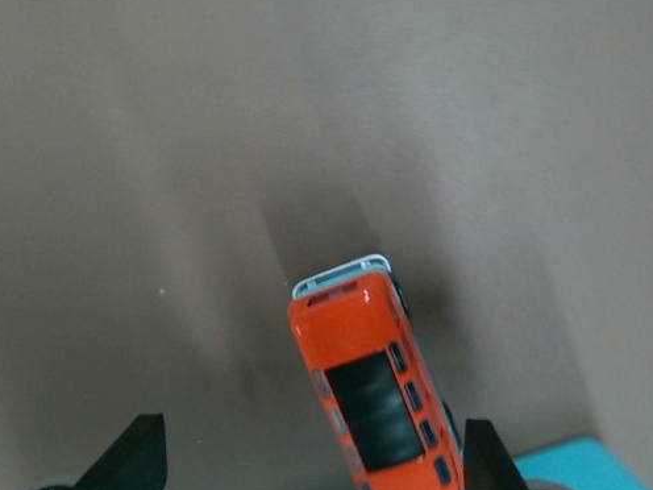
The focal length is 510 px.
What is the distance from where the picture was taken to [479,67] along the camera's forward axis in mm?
238

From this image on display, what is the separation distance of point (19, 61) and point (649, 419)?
370mm

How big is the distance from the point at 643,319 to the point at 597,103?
0.357 ft

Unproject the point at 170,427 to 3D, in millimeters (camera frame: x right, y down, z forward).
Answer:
(-86, 100, 284)

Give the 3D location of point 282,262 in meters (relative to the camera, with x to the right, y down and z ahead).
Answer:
(-0.022, 0.009, 0.263)

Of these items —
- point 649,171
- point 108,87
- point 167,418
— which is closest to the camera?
point 649,171

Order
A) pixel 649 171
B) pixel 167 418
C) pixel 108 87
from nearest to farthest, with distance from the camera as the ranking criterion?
pixel 649 171 → pixel 108 87 → pixel 167 418

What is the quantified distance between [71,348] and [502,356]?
231 mm

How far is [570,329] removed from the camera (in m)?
0.249

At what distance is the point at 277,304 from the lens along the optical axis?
26.7 cm

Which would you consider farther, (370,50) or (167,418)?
(167,418)

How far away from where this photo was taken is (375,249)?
10.09 inches

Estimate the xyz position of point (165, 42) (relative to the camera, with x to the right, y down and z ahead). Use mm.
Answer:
(-79, -100, 255)

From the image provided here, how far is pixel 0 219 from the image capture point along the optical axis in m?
0.279

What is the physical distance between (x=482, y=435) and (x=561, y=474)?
0.136 meters

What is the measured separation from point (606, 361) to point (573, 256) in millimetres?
57

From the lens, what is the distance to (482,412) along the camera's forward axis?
0.261 m

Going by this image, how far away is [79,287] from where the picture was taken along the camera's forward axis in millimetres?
279

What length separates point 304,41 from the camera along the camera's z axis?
0.246 m

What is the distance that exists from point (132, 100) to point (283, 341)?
14.5cm

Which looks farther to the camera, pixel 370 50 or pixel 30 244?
pixel 30 244

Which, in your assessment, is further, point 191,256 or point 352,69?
point 191,256

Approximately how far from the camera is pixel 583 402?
0.253 meters
